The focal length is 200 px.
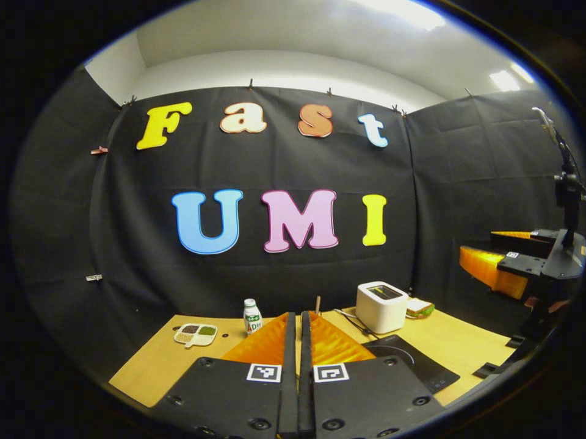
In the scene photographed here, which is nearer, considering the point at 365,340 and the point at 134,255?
the point at 365,340

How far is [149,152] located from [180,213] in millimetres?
447

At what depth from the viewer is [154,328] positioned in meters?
0.691

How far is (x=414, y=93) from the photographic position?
3.685 feet

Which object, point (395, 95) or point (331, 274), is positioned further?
point (395, 95)

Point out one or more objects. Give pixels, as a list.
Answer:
- thin brown stick (318, 303)
- cooktop (414, 362)

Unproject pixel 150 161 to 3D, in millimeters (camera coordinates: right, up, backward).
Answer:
(-737, 342, -772)

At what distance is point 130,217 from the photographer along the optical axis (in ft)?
2.341

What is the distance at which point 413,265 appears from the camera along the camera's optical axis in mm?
997

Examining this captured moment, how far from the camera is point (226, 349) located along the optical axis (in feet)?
1.646

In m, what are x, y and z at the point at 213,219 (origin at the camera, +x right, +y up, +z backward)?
(-0.355, 0.000, -0.828)

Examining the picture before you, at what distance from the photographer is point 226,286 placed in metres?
0.823

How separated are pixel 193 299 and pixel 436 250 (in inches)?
51.91

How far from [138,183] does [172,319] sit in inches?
30.35

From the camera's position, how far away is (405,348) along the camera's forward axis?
348 millimetres

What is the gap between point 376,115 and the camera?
102.9 centimetres

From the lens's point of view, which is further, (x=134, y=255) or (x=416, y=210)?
(x=416, y=210)

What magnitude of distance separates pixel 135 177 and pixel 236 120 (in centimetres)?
63.6
